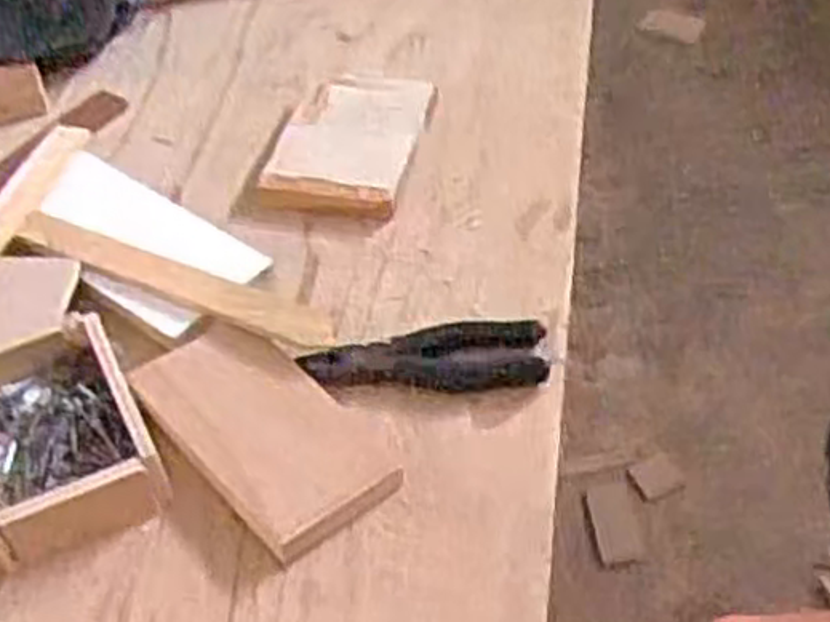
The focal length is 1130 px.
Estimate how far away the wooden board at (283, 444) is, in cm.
63.2
